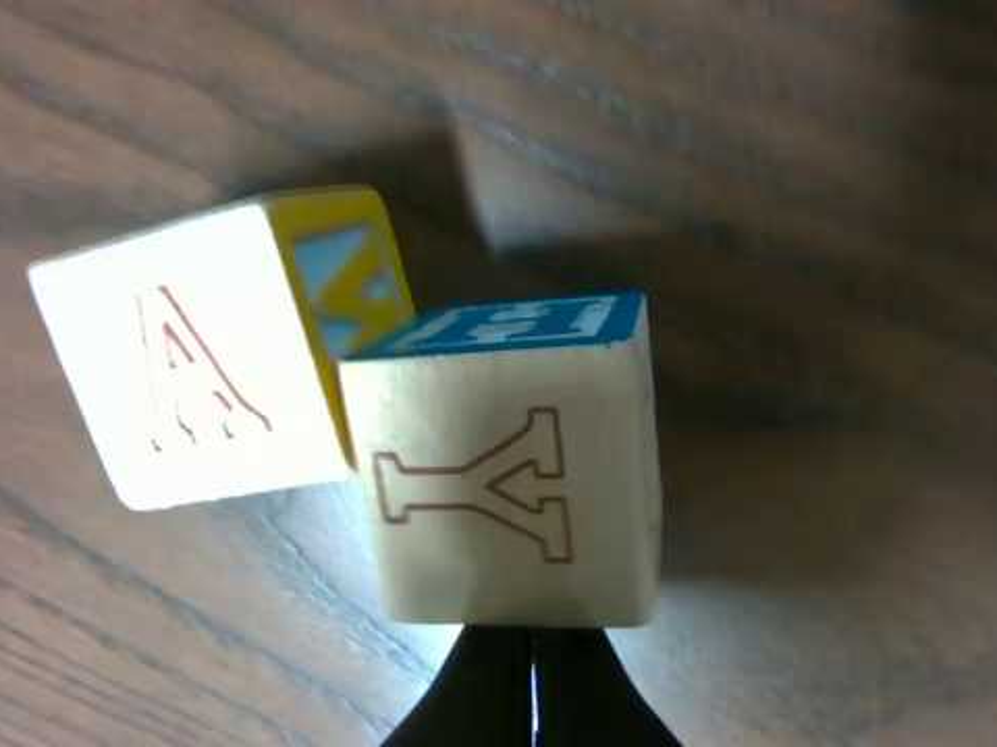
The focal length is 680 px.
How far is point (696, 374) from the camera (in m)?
0.090
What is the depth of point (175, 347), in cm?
7.0
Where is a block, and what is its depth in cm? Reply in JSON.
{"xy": [206, 312], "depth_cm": 6.9}
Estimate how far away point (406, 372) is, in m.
0.070
